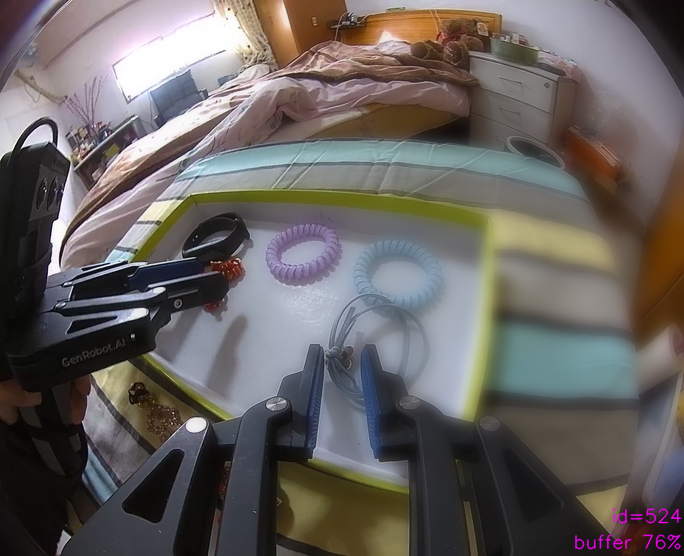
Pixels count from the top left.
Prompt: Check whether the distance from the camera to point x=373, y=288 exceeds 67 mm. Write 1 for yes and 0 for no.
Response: 1

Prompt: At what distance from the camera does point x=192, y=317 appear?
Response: Approximately 174 mm.

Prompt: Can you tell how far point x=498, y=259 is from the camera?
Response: Roughly 156 mm from the viewpoint.

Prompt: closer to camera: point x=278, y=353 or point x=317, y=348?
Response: Point x=317, y=348 sits closer.

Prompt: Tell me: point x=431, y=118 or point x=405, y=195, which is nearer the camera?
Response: Point x=405, y=195 is nearer.

